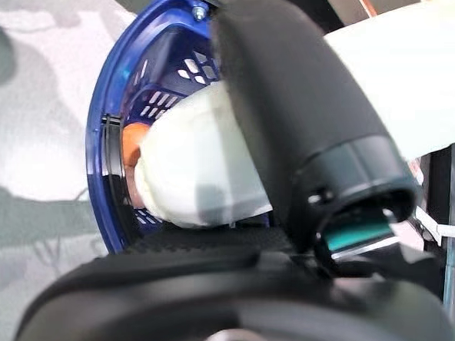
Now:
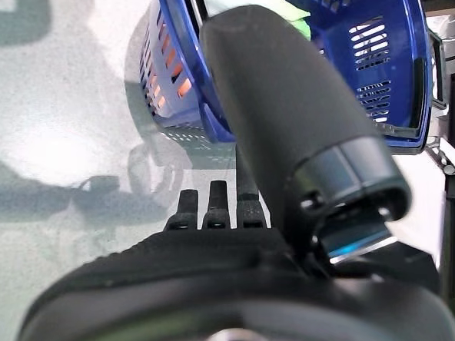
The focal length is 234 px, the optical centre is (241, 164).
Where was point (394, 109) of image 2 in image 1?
hidden
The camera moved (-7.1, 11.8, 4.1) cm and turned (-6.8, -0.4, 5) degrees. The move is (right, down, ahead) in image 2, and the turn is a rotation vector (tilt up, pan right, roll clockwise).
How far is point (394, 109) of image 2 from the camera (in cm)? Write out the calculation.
Match in image 1: hidden, so can't triangulate
Depth ~ 42.2 cm
